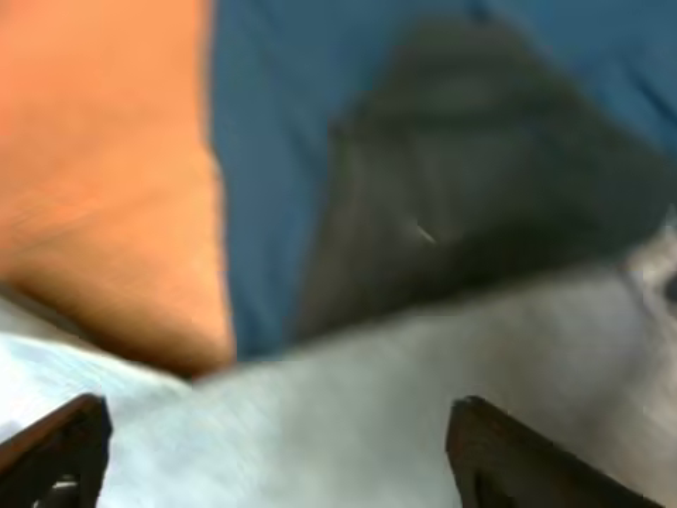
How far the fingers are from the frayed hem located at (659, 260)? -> 7.3 in
